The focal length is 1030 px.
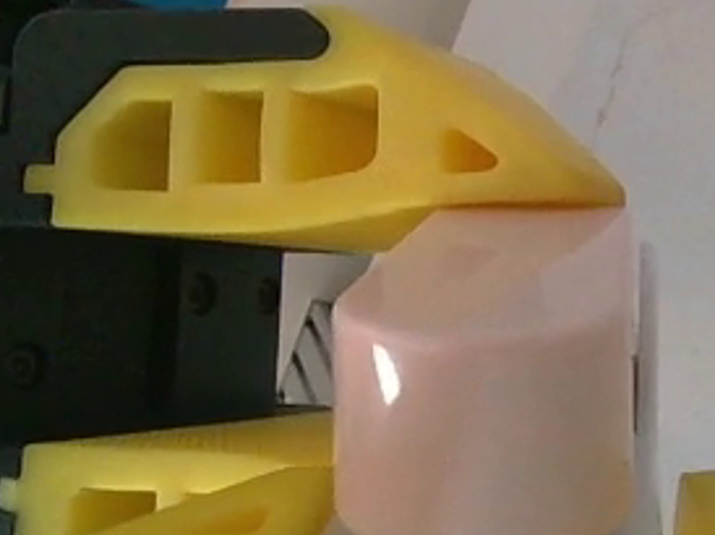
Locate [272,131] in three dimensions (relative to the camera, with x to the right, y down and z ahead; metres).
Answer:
(-0.009, -0.015, 0.117)

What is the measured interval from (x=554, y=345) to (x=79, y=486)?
0.07 meters

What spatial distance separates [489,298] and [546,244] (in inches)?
0.70

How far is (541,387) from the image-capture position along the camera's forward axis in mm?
68

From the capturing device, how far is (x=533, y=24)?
1.741 ft

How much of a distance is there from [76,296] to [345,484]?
89mm

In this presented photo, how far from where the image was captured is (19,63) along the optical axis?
5.03 inches

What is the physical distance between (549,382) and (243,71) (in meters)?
0.06

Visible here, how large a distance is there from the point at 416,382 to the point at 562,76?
444 millimetres

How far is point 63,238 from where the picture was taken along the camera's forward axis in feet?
0.50

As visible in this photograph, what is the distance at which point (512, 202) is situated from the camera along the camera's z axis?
107 mm

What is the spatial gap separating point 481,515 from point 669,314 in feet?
1.06

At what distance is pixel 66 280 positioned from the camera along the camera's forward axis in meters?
0.15

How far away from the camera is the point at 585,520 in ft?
0.23

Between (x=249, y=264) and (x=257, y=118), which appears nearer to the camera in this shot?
(x=257, y=118)

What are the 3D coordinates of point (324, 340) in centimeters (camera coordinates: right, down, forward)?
(-1.9, 4.8, 71.1)

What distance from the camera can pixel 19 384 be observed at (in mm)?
146

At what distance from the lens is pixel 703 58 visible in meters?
0.39

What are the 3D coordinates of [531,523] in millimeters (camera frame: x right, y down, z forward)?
(12, 17, 68)
